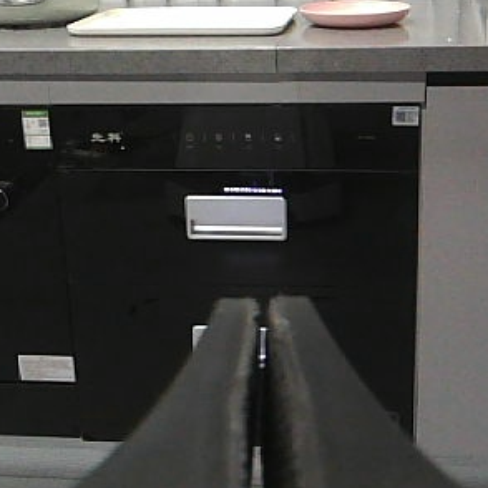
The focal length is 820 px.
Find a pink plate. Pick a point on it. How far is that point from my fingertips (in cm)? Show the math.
Where the fingertips would meet: at (265, 360), depth ≈ 12.0 cm
Pink plate: at (329, 12), depth ≈ 152.6 cm
Forward = object depth − fingertip depth = 152.6 − 12.0 = 140.6 cm
Right of the fingertips ≈ 11.9 cm
Down from the fingertips ≈ -29.7 cm
Distance = √(forward² + right² + down²) = √(140.6² + 11.9² + (-29.7)²) = 144.2 cm
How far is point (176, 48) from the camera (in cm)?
122.4
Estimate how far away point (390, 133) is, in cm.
128.3
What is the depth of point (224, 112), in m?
1.298
